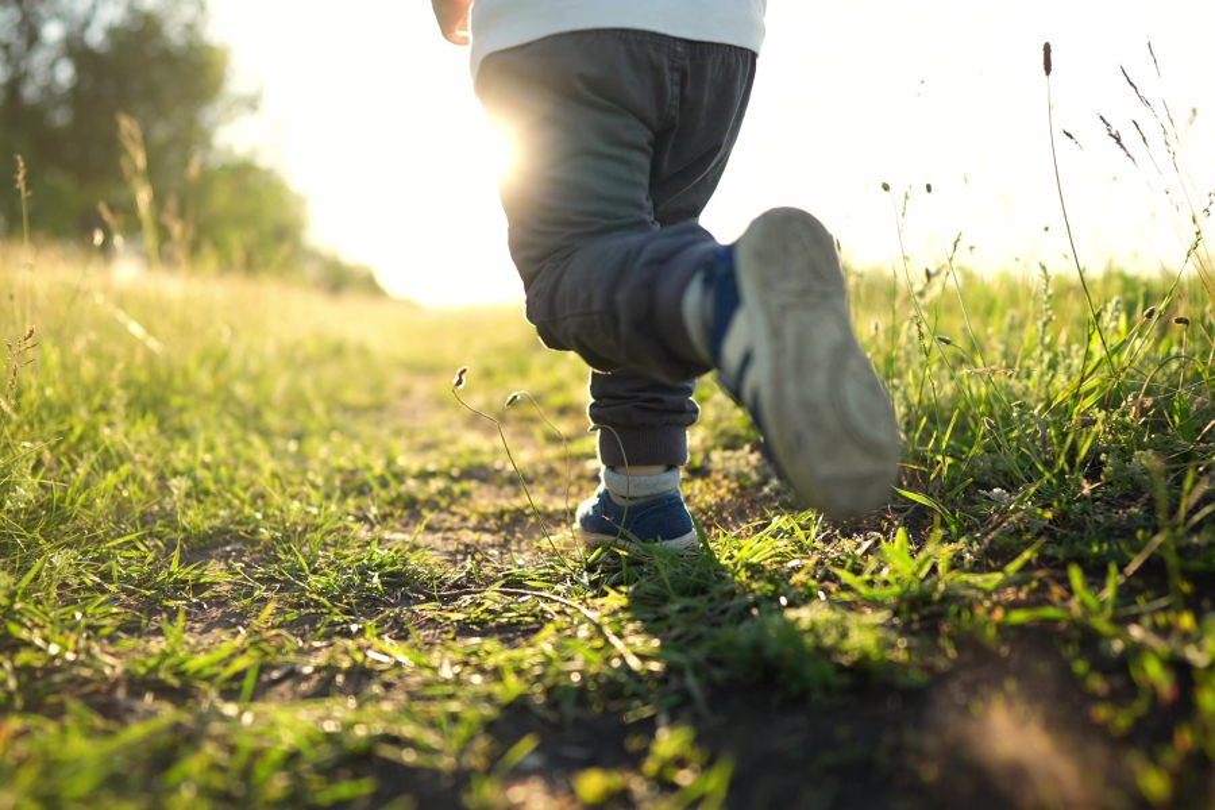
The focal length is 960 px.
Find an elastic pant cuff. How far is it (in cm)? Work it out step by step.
Pixel: (643, 446)
Edges: (600, 447), (686, 446)
Apparent size = sqrt((686 - 600)**2 + (447 - 446)**2) = 86 px
Physical size ~ 6.6 cm
Distance from the camera = focal length * physical size / apparent size = 960 * 6.6 / 86 = 73.7 cm
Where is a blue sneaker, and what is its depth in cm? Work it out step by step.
Pixel: (802, 365)
Edges: (753, 222), (859, 516)
Apparent size = sqrt((859 - 753)**2 + (516 - 222)**2) = 313 px
Physical size ~ 16.3 cm
Distance from the camera = focal length * physical size / apparent size = 960 * 16.3 / 313 = 50.0 cm
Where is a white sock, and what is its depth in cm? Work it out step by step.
Pixel: (639, 485)
Edges: (604, 486), (678, 483)
Apparent size = sqrt((678 - 604)**2 + (486 - 483)**2) = 74 px
Physical size ~ 5.6 cm
Distance from the camera = focal length * physical size / apparent size = 960 * 5.6 / 74 = 72.6 cm
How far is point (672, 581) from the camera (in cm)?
61.9
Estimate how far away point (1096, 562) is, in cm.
54.7
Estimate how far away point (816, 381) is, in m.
0.495
